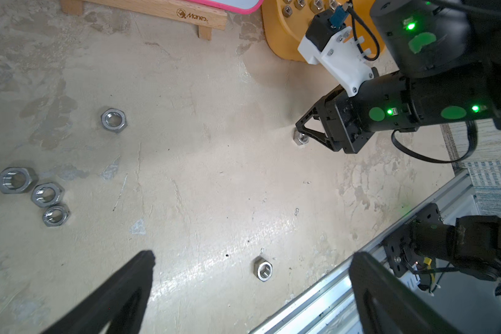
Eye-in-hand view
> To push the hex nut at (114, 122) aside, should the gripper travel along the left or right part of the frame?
Left
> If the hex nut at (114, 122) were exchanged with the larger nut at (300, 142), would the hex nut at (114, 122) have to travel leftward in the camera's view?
No
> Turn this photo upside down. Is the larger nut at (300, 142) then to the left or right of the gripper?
Left
